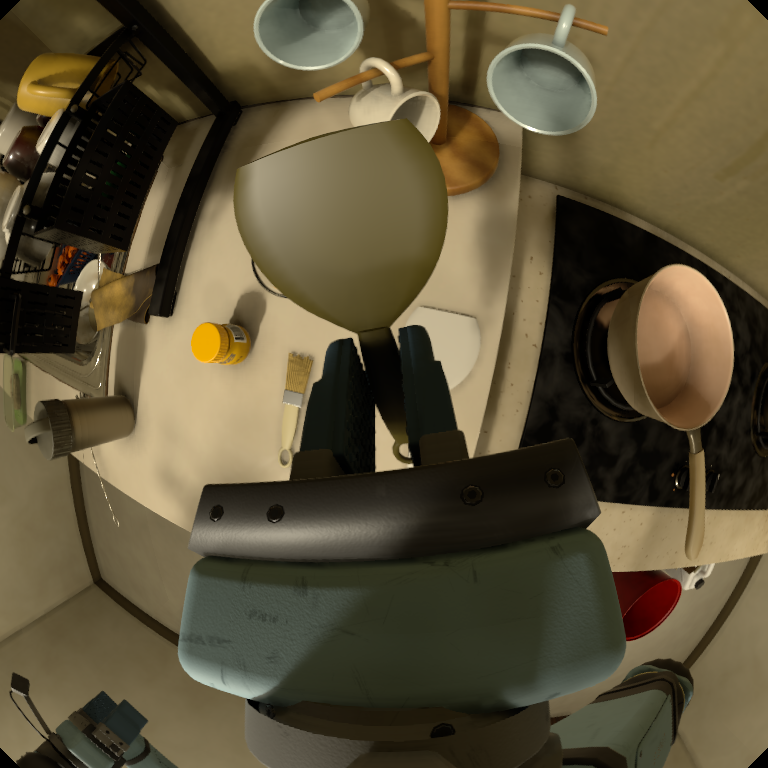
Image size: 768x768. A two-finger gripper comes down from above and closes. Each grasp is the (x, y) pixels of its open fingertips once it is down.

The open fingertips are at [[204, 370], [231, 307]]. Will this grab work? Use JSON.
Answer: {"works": true}

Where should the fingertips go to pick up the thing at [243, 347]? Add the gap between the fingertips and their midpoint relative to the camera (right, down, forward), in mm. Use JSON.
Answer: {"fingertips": [[221, 373], [227, 314]], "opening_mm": 62, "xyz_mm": [-166, -42, 302]}

